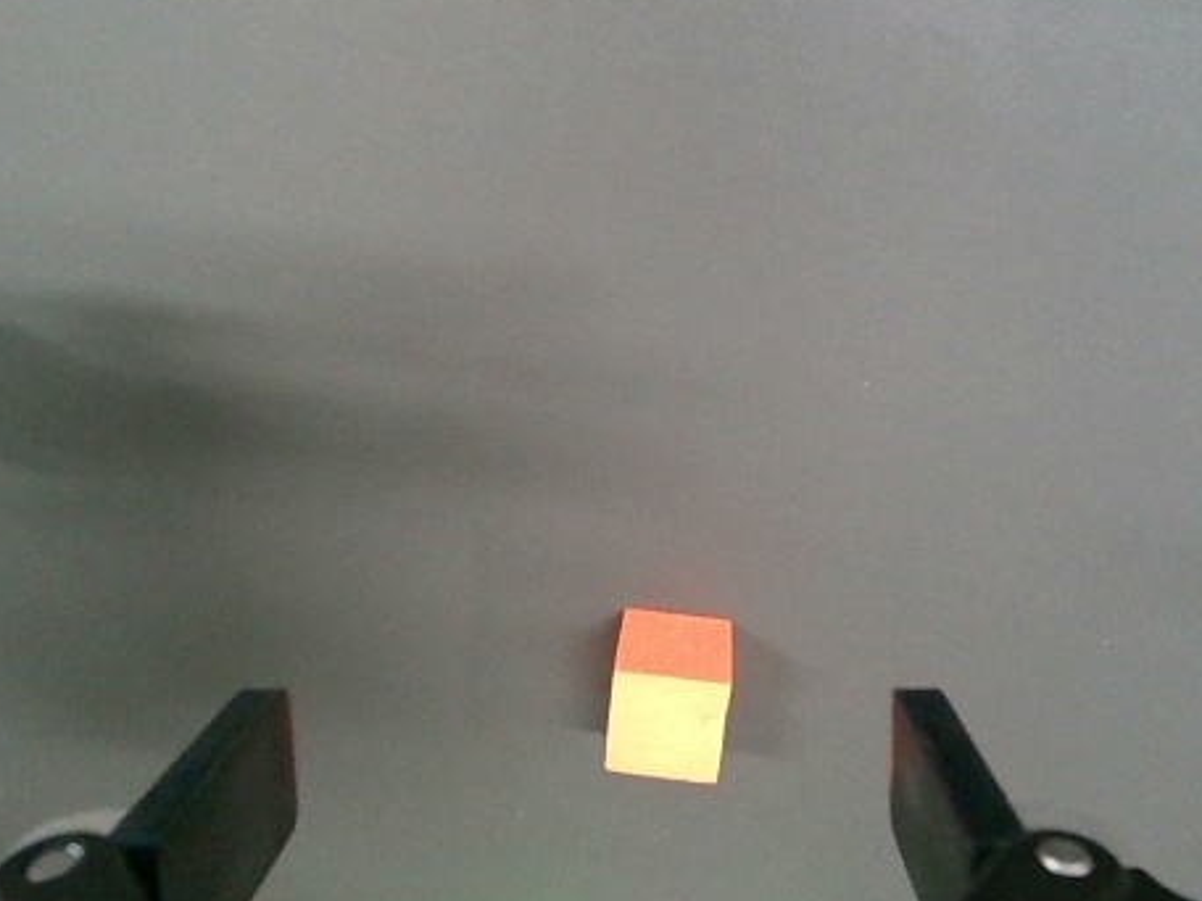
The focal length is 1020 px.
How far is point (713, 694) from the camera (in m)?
0.520
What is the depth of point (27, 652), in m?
0.611
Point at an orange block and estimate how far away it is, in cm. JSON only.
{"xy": [670, 691], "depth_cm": 52.2}
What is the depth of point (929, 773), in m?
0.128
